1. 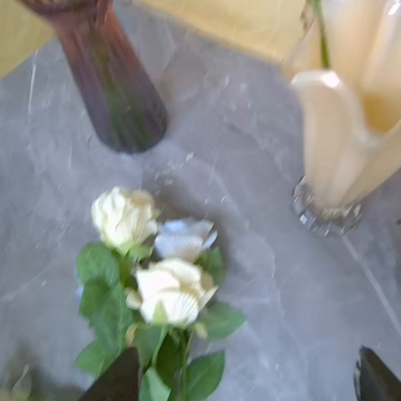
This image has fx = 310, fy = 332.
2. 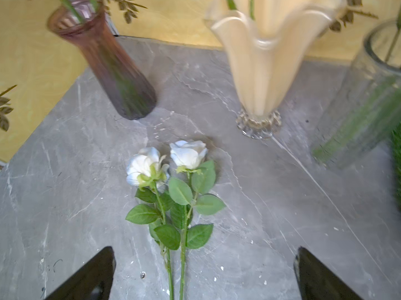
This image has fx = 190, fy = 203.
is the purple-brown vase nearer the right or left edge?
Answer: left
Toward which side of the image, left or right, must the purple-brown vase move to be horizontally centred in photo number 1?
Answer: right
